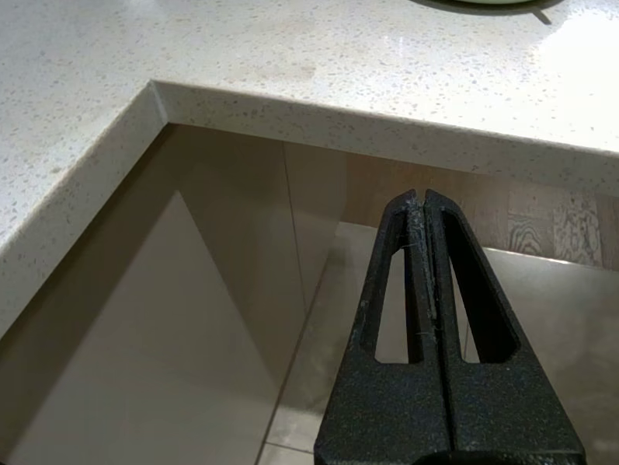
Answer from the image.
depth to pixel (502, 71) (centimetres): 35.0
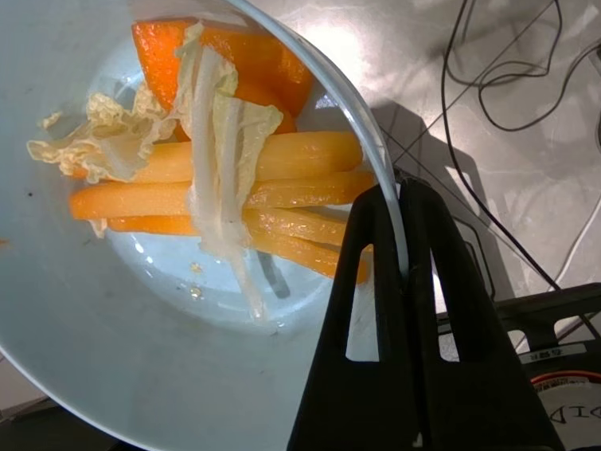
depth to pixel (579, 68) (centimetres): 87.2
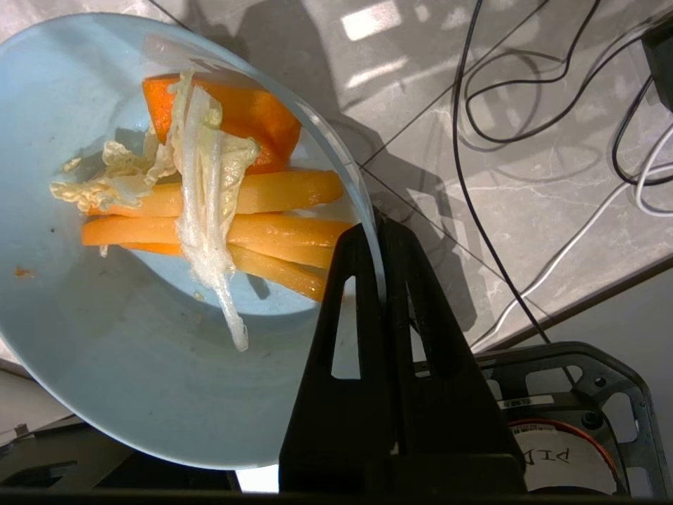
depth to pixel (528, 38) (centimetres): 54.8
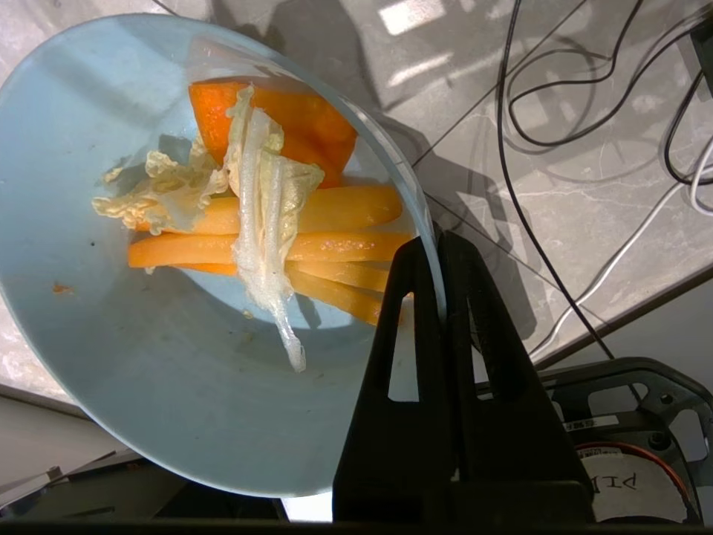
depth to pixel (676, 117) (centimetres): 59.1
